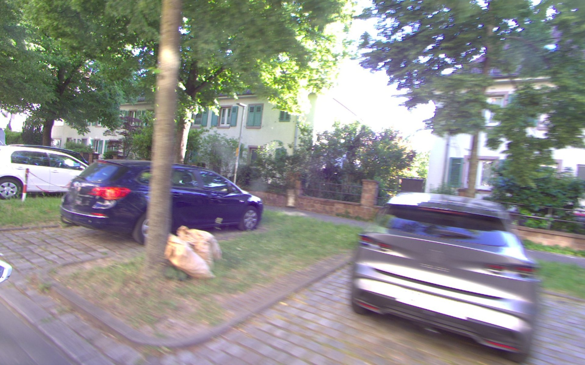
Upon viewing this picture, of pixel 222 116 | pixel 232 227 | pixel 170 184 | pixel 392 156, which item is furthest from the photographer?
pixel 222 116

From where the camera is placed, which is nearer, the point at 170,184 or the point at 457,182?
the point at 170,184

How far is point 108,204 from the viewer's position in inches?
193

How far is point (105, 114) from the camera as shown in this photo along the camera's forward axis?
19.7 meters

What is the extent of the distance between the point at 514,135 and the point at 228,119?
17.7m

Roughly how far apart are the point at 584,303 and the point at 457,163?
997 centimetres

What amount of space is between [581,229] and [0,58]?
20.2 metres

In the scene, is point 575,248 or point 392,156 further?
point 392,156

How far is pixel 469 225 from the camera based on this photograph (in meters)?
2.85

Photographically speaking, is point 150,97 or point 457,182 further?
point 457,182

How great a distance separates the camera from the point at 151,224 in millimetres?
5414

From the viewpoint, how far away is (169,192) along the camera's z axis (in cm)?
349

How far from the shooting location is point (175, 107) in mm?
3485

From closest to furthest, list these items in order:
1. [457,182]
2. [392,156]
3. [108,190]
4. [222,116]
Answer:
[108,190] < [457,182] < [392,156] < [222,116]

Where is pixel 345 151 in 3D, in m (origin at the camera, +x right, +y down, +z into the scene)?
(2.42, -1.77, 14.19)

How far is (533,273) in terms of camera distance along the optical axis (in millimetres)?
2534

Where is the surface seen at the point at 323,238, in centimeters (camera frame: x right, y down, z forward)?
(70, 107, 705)

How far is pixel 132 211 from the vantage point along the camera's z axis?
5.08m

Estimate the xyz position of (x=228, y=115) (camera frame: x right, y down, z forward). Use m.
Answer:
(-4.74, -5.23, 21.82)

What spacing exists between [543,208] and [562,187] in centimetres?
82

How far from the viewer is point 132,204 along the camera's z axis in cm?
509

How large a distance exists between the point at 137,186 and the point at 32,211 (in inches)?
138

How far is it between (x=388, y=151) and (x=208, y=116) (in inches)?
539
